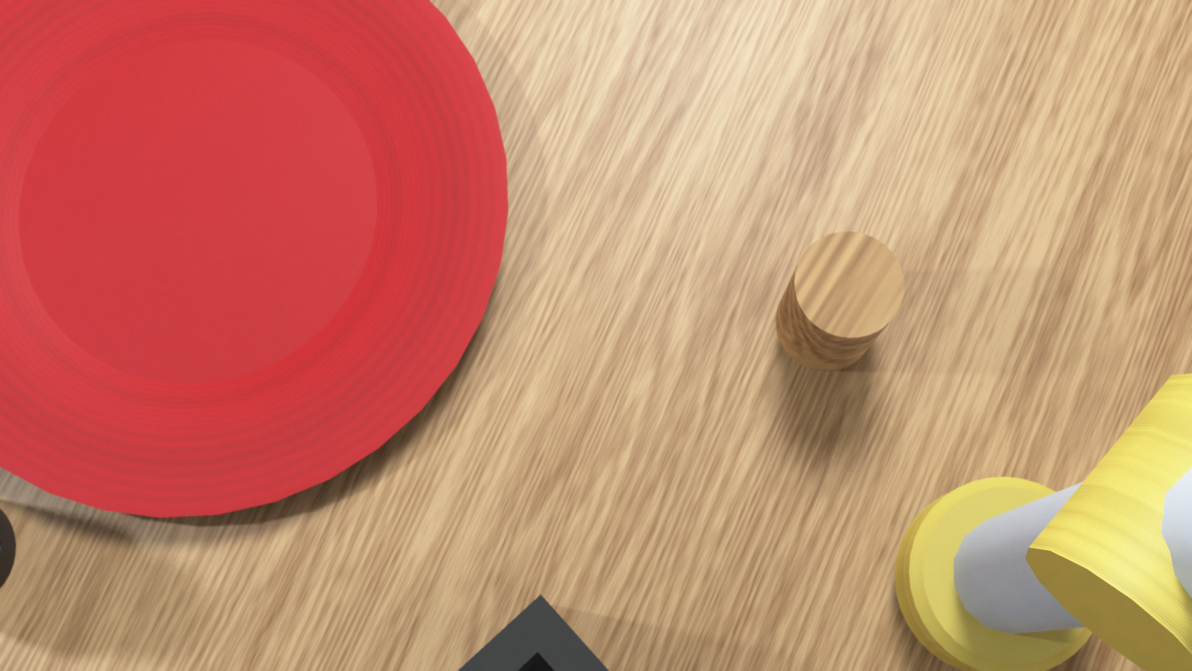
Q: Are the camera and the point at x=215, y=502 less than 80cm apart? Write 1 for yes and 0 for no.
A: 1
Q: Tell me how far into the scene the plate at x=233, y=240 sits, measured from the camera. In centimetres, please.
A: About 58.9cm.
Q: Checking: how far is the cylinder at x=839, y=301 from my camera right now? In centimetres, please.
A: About 52.6cm.
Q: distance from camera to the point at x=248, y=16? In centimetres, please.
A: About 60.5cm.
